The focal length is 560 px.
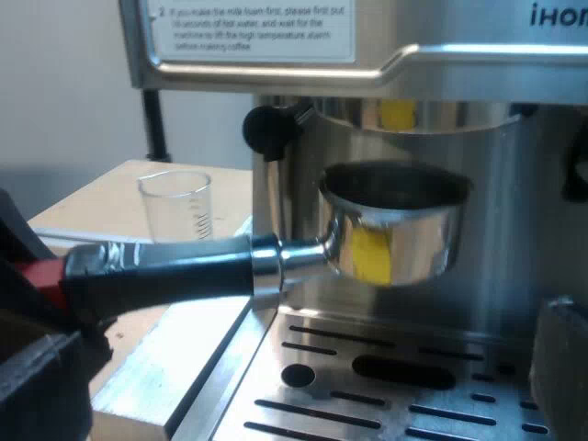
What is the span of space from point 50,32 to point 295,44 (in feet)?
3.676

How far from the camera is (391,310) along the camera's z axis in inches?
13.63

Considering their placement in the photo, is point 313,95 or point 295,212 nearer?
point 313,95

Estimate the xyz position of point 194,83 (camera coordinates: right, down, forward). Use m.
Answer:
(-0.038, -0.052, 0.198)

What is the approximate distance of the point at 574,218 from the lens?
0.961ft

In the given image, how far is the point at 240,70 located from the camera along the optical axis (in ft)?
0.625

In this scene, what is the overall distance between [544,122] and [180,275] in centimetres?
19.0

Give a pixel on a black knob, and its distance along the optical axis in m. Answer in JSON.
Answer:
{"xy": [266, 129], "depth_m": 0.307}

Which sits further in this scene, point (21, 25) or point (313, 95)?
point (21, 25)

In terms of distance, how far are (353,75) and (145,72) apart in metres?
0.074

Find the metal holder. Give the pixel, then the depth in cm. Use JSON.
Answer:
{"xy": [395, 230], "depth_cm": 21.3}

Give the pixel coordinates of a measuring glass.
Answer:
(175,207)

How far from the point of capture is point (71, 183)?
128.1cm

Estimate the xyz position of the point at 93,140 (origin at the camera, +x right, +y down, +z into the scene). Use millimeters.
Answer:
(-455, -198, 1232)

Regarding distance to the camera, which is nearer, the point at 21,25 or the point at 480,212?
the point at 480,212

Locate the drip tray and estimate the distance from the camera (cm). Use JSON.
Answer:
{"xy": [386, 367], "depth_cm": 31.9}

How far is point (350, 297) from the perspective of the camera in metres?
0.350

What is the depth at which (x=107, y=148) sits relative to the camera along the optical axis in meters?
1.235

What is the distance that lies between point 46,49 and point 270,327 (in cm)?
103.0

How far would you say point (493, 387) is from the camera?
0.300m

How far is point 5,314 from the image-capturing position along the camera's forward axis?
198 millimetres
